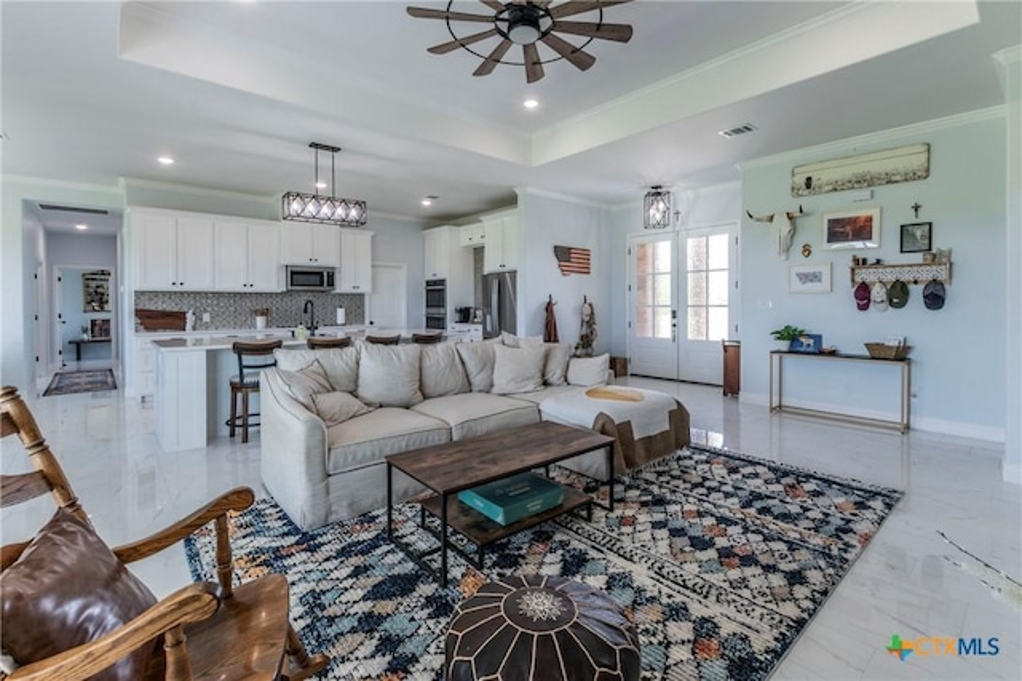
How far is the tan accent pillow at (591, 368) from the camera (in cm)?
447.3
